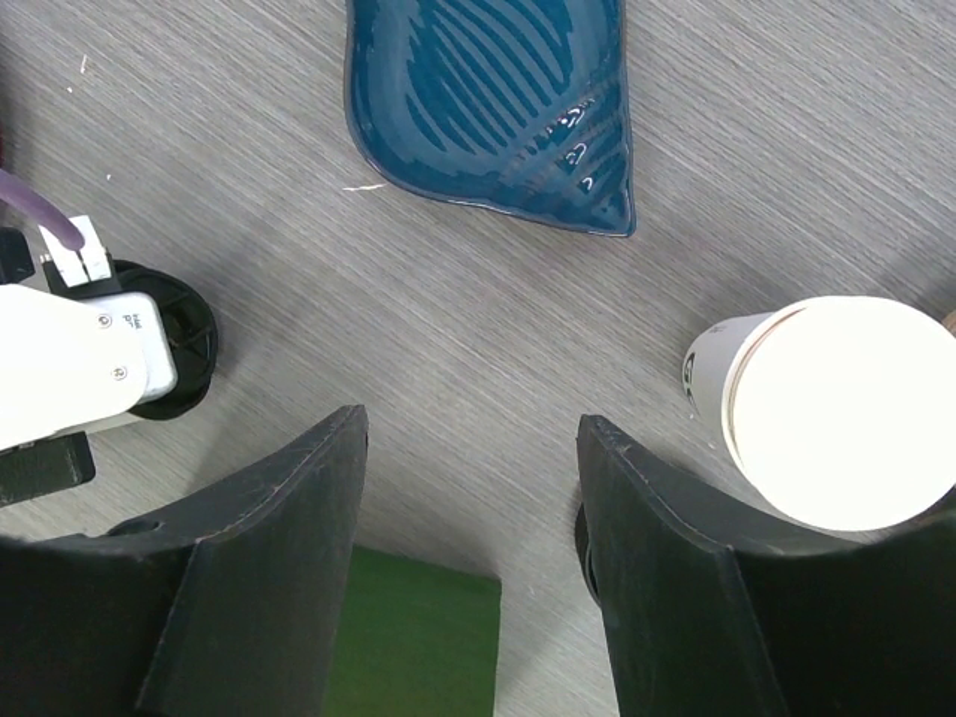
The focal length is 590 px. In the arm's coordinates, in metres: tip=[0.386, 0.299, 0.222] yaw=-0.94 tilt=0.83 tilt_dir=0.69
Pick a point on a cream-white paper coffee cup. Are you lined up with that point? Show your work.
Cream-white paper coffee cup: at (828, 392)
Spot straight below the gripper: (496, 373)
Error right in the picture ≈ 0.128 m
Error up in the picture ≈ 0.003 m
Picture right, in the arm's axes = (cos(yaw), sin(yaw)) = (cos(-0.94), sin(-0.94)) = (0.590, -0.808)
Picture up, in the arm's axes = (-sin(yaw), cos(yaw)) = (0.808, 0.590)
Move = error right · picture right + error up · picture up = 0.128 · (0.590, -0.808) + 0.003 · (0.808, 0.590) = (0.078, -0.102) m
Goal = tip + move = (0.386, 0.299) + (0.078, -0.102) = (0.464, 0.197) m
Length of the move = √(0.078² + (-0.102)²) = 0.128 m
Lined up (within 0.02 m)? 0.128 ≥ 0.02, so no
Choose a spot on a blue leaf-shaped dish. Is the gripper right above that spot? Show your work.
Blue leaf-shaped dish: at (486, 103)
Spot straight below the gripper: (496, 373)
Error right in the picture ≈ -0.006 m
Error up in the picture ≈ 0.149 m
Picture right, in the arm's axes = (cos(yaw), sin(yaw)) = (cos(-0.94), sin(-0.94)) = (0.590, -0.808)
Picture up, in the arm's axes = (-sin(yaw), cos(yaw)) = (0.808, 0.590)
Move = error right · picture right + error up · picture up = -0.006 · (0.590, -0.808) + 0.149 · (0.808, 0.590) = (0.117, 0.093) m
Goal = tip + move = (0.386, 0.299) + (0.117, 0.093) = (0.503, 0.392) m
Length of the move = √(0.117² + 0.093²) = 0.149 m
Lined up (within 0.02 m)? 0.149 ≥ 0.02, so no
